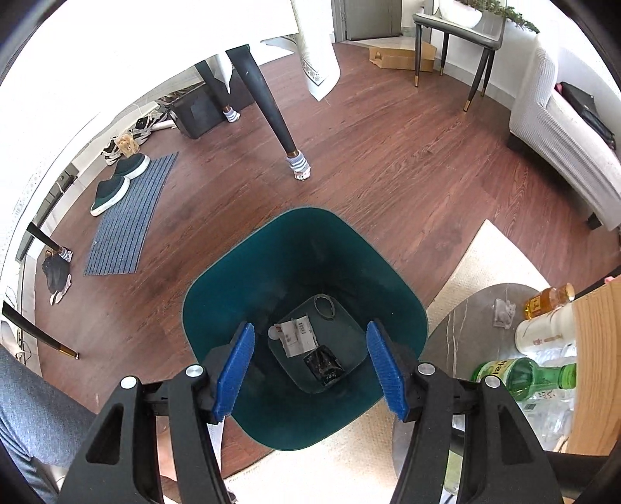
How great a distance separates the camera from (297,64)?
1.148 metres

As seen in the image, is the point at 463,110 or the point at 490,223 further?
the point at 463,110

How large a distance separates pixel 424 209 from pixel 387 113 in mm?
510

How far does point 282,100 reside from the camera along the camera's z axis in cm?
91.6

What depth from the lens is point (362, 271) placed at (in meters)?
0.303

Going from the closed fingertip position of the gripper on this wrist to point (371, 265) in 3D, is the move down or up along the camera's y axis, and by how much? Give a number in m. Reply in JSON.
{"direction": "up", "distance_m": 0.032}

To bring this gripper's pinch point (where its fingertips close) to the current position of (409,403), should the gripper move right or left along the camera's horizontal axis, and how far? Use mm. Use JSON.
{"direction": "right", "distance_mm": 31}

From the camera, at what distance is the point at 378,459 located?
353 mm

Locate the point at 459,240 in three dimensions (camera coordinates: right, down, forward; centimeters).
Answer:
(39.5, -5.5, 54.0)

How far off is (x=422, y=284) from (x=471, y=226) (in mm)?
248

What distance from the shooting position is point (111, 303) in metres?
0.587

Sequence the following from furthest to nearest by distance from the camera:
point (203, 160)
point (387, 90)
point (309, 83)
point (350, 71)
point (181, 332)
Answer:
point (350, 71)
point (387, 90)
point (203, 160)
point (181, 332)
point (309, 83)

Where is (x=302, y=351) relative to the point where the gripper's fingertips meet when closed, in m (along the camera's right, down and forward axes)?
(-0.017, 0.151, 0.339)

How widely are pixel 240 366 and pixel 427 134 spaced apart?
0.950 meters

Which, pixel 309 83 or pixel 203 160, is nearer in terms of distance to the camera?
pixel 309 83

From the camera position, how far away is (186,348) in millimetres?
506

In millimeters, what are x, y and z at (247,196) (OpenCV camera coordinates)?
(-185, -194, 677)

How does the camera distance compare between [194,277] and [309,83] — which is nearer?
[309,83]

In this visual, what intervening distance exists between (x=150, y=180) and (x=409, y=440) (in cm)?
117.3

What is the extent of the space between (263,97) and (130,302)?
2.247ft

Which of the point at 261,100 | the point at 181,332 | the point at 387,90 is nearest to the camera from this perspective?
the point at 261,100

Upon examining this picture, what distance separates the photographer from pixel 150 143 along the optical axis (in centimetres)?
96.3

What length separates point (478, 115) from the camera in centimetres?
78.3

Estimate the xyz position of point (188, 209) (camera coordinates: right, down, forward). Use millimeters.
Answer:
(-396, -169, 692)

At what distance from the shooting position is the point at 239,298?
35.3 cm

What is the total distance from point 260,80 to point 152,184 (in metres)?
0.675

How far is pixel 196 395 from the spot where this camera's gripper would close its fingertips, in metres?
0.076
